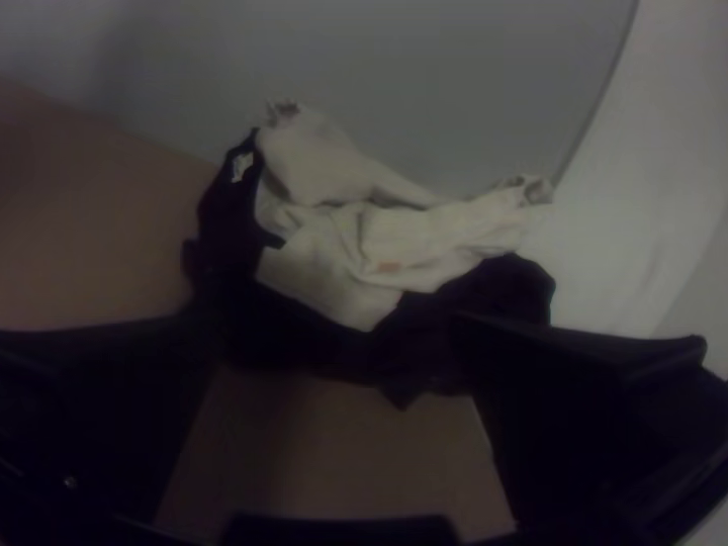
- true distance the spot at pixel (x=472, y=456) to the spot at pixel (x=378, y=50) (mm): 631
- true distance the spot at pixel (x=86, y=116) to the spot at pixel (x=319, y=63) (mm): 432
- true distance the spot at pixel (x=531, y=243) to the spot at pixel (x=64, y=78) (mm): 1169
- the spot at pixel (x=86, y=116) observed depth (mm): 397
- the spot at pixel (x=64, y=78) camera range (mm): 451
